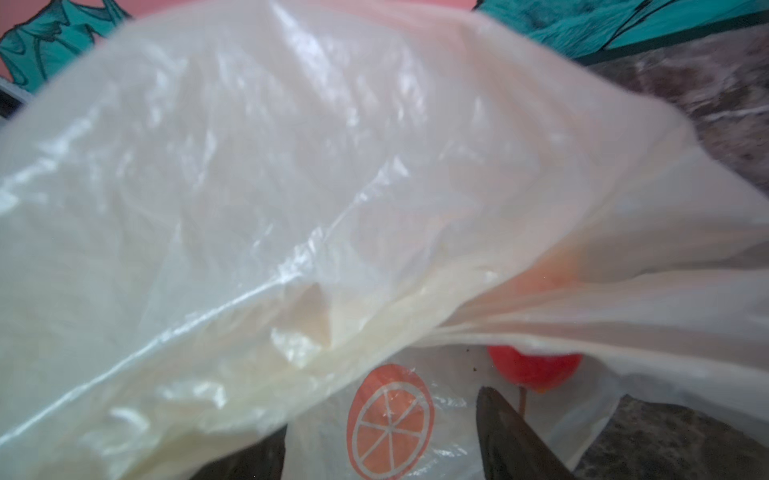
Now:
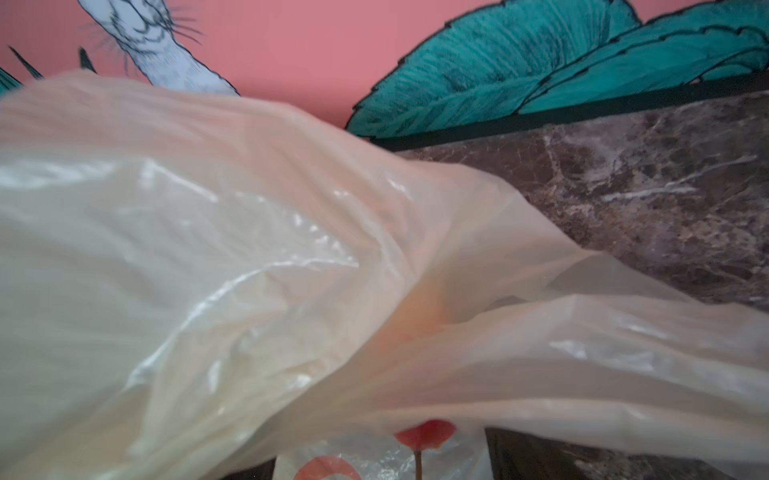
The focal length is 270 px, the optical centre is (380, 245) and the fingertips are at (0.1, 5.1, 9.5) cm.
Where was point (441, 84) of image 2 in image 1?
[521, 22]
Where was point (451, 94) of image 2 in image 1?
[531, 32]
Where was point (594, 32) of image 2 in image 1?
out of view
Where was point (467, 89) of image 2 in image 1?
[549, 24]
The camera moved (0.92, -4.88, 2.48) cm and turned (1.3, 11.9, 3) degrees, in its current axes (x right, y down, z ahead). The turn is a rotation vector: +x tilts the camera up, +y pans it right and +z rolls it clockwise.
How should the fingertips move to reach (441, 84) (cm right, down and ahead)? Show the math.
Match in image 1: (521, 22)
Lens distortion: small, but non-square pixels can throw off triangulation
Depth: about 21.5 cm
Right of the camera: about 4.9 cm
Down from the camera: about -12.0 cm
From the fingertips = (right, down, depth) - fingertips = (4.9, -12.0, 21.5) - (0.1, 5.1, 9.5) = (4.8, -17.1, 12.0) cm
Between the fingers? no
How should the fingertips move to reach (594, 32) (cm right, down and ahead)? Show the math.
Match in image 1: out of view, so can't triangulate
Depth: about 17.8 cm
Right of the camera: about 14.2 cm
Down from the camera: about -13.2 cm
From the fingertips = (right, down, depth) - fingertips = (14.2, -13.2, 17.8) - (0.1, 5.1, 9.5) = (14.1, -18.3, 8.3) cm
Between the fingers? no
